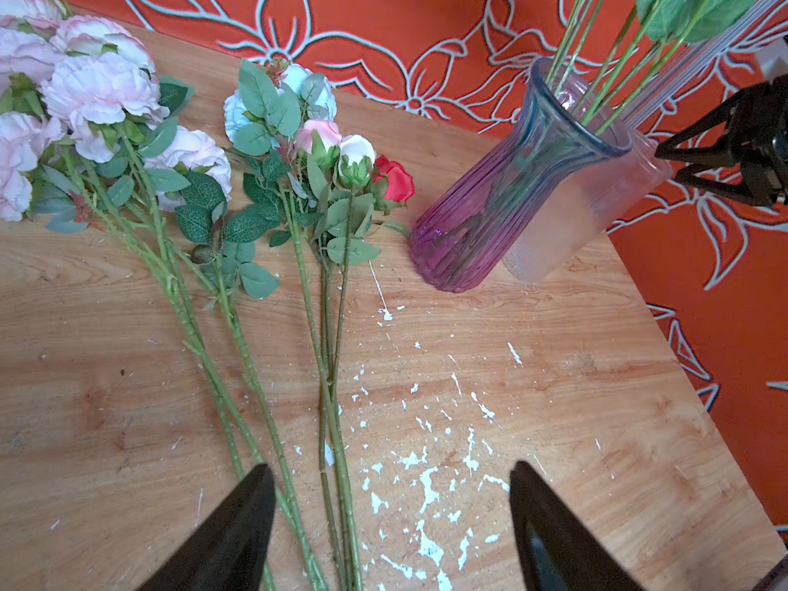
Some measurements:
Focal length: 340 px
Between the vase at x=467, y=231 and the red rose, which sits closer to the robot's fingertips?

The vase

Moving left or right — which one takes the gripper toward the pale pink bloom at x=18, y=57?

Left

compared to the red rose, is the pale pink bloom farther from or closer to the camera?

Closer

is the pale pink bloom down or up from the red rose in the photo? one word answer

Up

